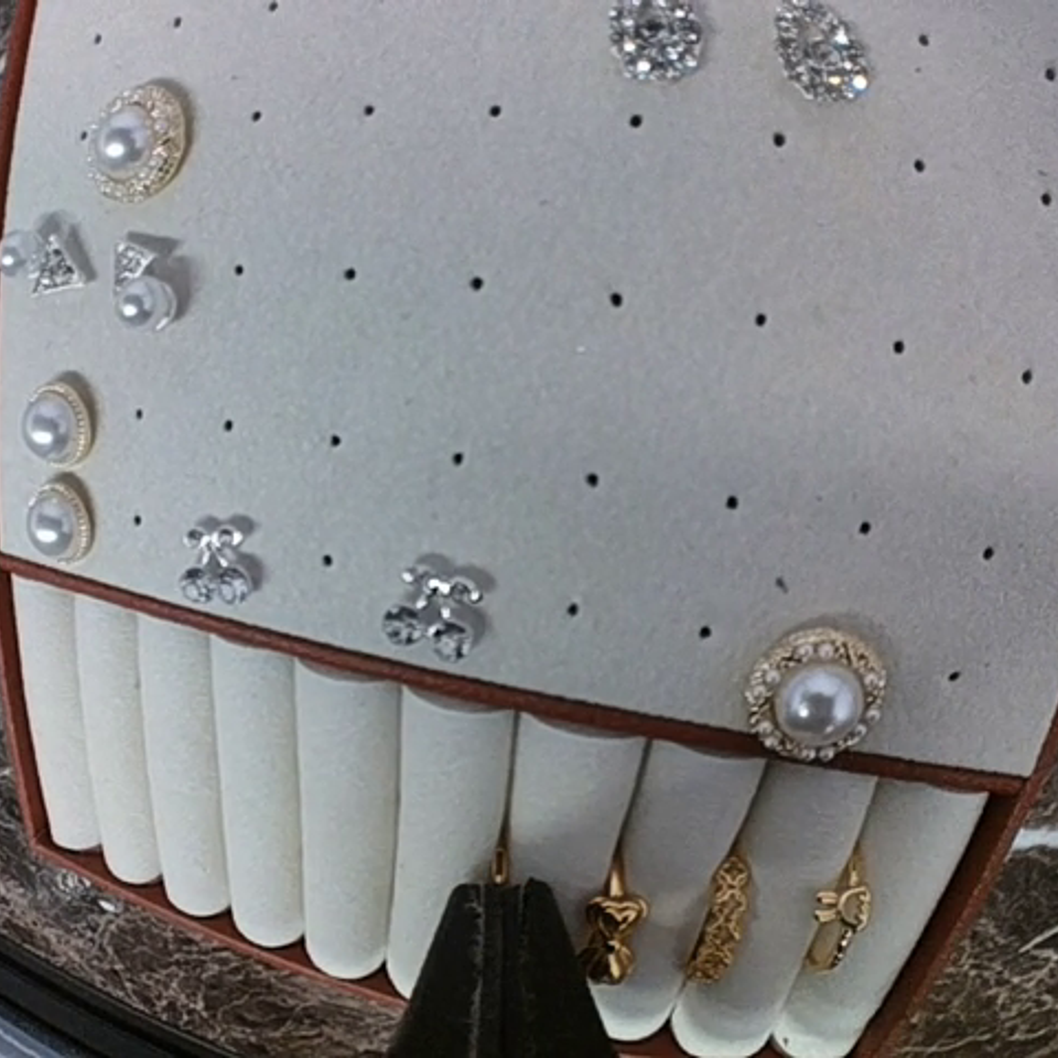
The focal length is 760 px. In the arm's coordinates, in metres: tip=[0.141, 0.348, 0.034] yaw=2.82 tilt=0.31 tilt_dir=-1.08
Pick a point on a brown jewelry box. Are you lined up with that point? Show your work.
Brown jewelry box: at (1010, 794)
Spot straight below the gripper: (499, 913)
Error right in the picture ≈ 0.064 m
Error up in the picture ≈ 0.024 m
Picture right, in the arm's axes = (cos(yaw), sin(yaw)) = (cos(2.82), sin(2.82)) = (-0.949, 0.316)
Picture up, in the arm's axes = (-sin(yaw), cos(yaw)) = (-0.316, -0.949)
Move = error right · picture right + error up · picture up = 0.064 · (-0.949, 0.316) + 0.024 · (-0.316, -0.949) = (-0.068, -0.003) m
New position = tip + move = (0.141, 0.348) + (-0.068, -0.003) = (0.073, 0.345) m
Distance to move = √((-0.068)² + (-0.003)²) = 0.068 m
Lined up (within 0.02 m)? 0.068 ≥ 0.02, so no
